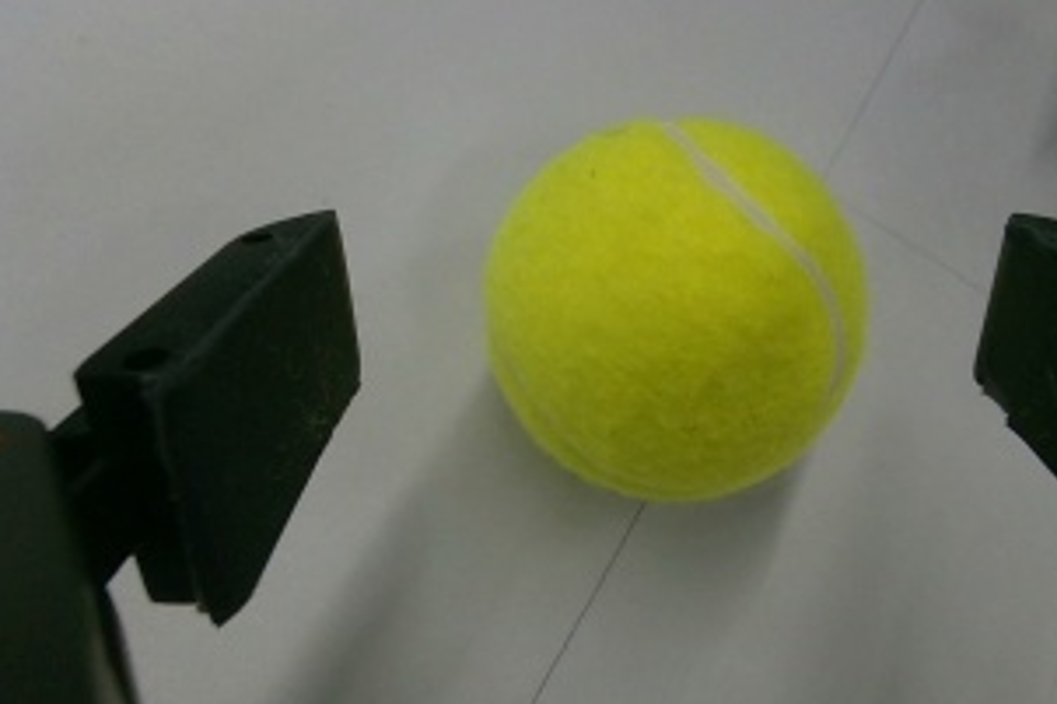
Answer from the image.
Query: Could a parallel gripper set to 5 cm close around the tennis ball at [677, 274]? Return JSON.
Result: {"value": false}
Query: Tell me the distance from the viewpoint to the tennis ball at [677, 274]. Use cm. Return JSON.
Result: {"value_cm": 10}
